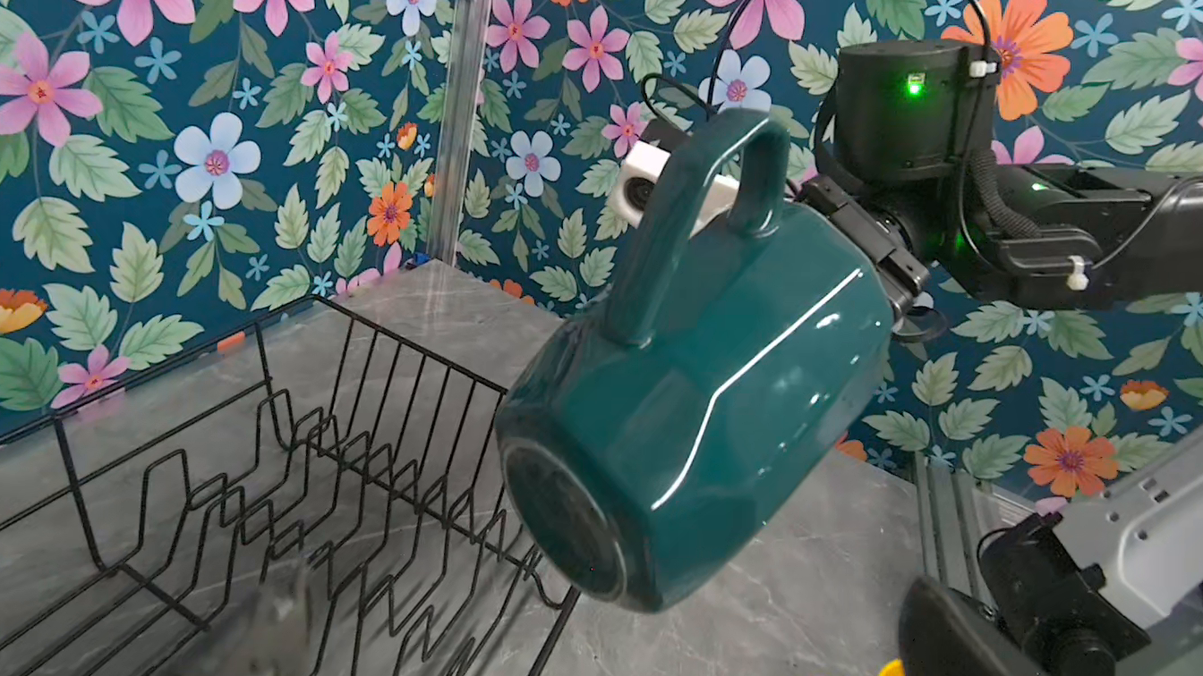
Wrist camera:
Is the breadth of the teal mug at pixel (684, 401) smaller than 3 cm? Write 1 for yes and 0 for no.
0
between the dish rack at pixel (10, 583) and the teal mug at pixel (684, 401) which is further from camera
The dish rack, it's more distant.
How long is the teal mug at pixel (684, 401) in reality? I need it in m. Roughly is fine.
Probably 0.12 m.
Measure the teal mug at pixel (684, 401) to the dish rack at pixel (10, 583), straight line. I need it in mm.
497 mm
